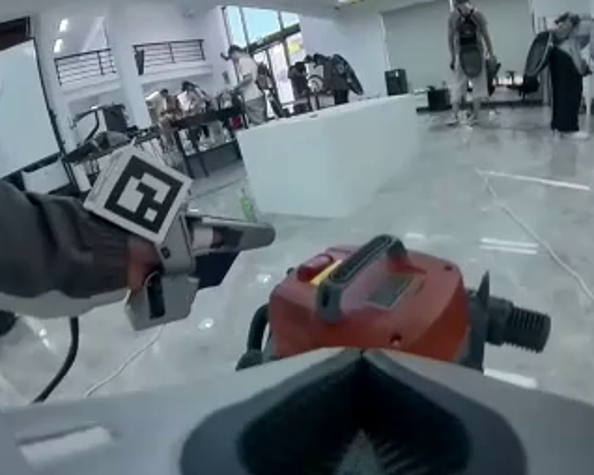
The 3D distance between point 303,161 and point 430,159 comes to 1.3 meters.
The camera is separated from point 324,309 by 0.3 meters.
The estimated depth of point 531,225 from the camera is 1.0 meters.
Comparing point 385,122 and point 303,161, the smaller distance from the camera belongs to point 303,161.
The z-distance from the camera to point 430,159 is 2.1 meters.
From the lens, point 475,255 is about 0.9 meters away.
